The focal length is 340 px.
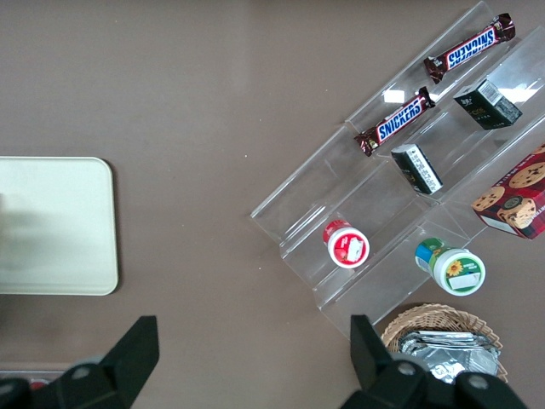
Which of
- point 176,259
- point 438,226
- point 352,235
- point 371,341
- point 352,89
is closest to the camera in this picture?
point 371,341

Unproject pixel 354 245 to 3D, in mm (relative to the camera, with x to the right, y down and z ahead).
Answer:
(92, 52, 403)

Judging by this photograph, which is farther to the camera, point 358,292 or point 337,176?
point 337,176

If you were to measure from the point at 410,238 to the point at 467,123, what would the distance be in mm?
230

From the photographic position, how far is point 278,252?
62.3cm

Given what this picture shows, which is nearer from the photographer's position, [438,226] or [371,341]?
[371,341]

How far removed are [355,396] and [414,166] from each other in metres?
0.395

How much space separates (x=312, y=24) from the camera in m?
0.566

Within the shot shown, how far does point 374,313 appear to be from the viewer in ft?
1.790

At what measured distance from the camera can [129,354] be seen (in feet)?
0.374

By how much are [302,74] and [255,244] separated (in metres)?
0.312

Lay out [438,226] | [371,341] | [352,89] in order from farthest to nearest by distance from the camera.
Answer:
[352,89] > [438,226] > [371,341]

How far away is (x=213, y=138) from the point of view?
59.6 centimetres

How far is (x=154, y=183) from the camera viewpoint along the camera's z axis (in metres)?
0.611

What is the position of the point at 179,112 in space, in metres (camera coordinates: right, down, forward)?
(-0.172, -0.156, 0.591)

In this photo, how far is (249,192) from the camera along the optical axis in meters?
0.609

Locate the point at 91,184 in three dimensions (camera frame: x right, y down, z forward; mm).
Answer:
(-334, -31, 610)

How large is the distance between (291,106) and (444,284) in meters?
0.367

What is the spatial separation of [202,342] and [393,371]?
62.3 cm

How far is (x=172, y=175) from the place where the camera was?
23.94 inches

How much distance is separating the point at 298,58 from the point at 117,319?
587mm

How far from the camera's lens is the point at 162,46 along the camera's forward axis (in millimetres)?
576

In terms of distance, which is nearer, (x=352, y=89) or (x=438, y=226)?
(x=438, y=226)
